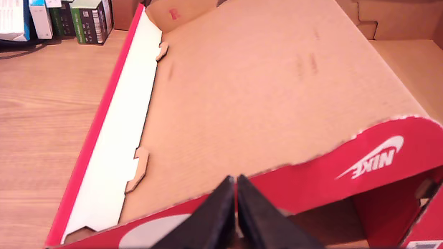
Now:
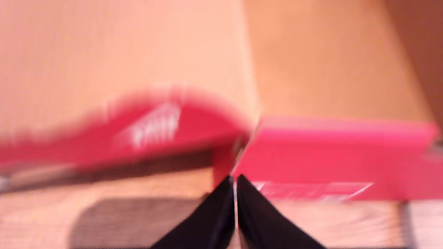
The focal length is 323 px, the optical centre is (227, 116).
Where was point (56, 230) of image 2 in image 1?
out of view
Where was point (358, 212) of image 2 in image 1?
out of view
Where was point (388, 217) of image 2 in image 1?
out of view
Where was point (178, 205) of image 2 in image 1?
out of view
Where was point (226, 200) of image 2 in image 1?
on the gripper
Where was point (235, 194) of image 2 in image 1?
on the gripper
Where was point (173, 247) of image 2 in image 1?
on the gripper
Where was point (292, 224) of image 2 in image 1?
on the gripper
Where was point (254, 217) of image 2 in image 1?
on the gripper
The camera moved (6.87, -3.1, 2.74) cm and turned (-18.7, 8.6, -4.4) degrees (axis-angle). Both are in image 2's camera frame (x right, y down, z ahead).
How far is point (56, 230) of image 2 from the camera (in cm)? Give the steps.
In image 1: out of view, so can't triangulate
Estimated depth ≈ 19.7 cm
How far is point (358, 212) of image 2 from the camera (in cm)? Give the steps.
In image 1: out of view, so can't triangulate
Estimated depth ≈ 24.3 cm
